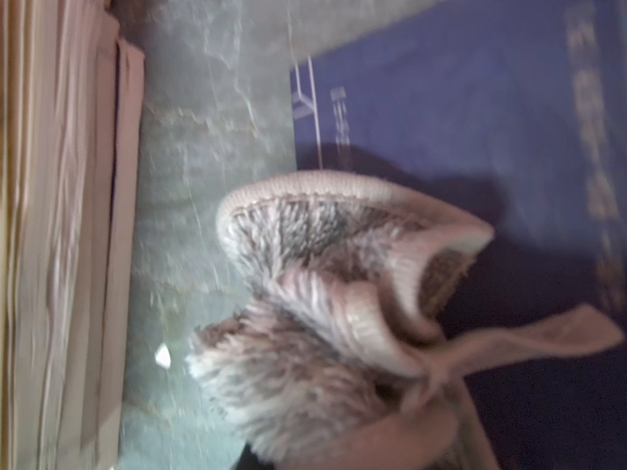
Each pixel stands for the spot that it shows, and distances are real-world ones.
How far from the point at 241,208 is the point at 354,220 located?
33 millimetres

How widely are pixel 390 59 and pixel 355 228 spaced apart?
2.21 inches

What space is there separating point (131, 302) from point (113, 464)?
0.073m

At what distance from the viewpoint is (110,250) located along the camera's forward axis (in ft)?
0.461

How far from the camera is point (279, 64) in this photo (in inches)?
4.86

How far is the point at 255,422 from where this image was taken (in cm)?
6.7

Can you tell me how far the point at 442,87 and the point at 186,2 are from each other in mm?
125

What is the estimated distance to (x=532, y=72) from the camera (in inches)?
3.30

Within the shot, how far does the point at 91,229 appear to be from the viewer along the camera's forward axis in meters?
0.129

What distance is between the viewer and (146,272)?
14.7cm

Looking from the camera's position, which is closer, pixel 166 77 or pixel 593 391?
pixel 593 391

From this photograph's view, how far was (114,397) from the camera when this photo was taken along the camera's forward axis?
0.483 feet

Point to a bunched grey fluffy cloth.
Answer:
(328,316)

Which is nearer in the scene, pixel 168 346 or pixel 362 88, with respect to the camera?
pixel 362 88

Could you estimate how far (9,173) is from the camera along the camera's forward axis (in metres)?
0.104

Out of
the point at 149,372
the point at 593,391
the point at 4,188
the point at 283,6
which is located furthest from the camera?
the point at 149,372

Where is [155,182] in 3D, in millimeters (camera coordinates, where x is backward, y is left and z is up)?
(-147, 76, 23)

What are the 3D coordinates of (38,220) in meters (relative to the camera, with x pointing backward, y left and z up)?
(-0.109, 0.098, 0.005)
